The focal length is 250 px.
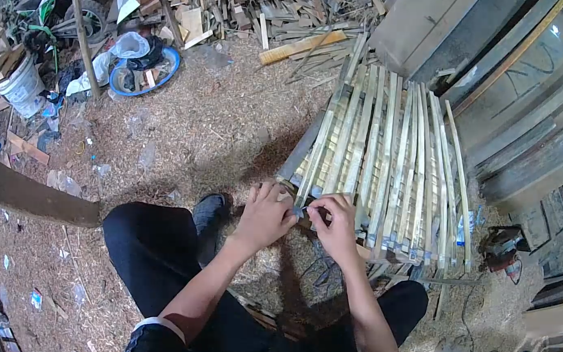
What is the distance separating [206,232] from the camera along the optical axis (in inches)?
29.45

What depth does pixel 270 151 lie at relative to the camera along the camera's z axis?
3.175 feet

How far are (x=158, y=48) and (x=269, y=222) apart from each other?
3.791 ft

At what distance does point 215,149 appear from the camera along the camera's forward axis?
0.956m

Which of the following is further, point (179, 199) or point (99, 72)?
point (99, 72)

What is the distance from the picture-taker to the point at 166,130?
0.986 m

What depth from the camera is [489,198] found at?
891 millimetres

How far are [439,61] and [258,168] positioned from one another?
95.2cm

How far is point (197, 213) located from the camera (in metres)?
0.807

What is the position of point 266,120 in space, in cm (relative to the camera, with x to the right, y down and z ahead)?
(-6.3, -22.5, 99.9)

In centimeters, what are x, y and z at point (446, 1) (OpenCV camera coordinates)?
(73.8, -76.5, 72.9)

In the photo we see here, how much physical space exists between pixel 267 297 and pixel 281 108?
0.740 meters

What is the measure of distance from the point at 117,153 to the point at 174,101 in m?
0.361

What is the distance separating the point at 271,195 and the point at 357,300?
0.252 m

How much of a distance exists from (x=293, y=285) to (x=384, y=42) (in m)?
1.220

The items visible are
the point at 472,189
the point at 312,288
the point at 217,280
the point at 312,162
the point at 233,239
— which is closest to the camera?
the point at 217,280

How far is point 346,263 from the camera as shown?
0.414 meters

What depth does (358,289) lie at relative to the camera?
0.396 metres

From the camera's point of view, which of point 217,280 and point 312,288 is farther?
point 312,288

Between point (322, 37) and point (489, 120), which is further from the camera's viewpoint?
point (322, 37)

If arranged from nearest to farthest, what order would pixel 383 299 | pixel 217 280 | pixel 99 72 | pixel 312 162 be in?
pixel 217 280 → pixel 312 162 → pixel 383 299 → pixel 99 72

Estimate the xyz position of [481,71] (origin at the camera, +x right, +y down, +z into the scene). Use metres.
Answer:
(0.870, -0.440, 0.759)

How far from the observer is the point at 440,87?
37.14 inches
